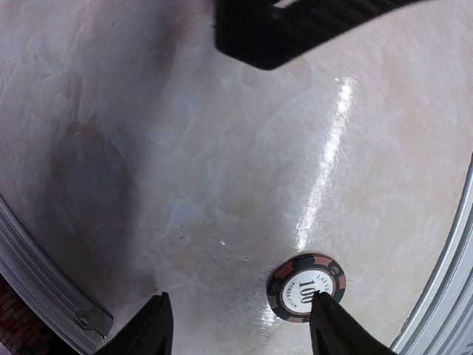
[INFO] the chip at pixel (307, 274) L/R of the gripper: right
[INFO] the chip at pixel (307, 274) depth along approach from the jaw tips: 21 millimeters
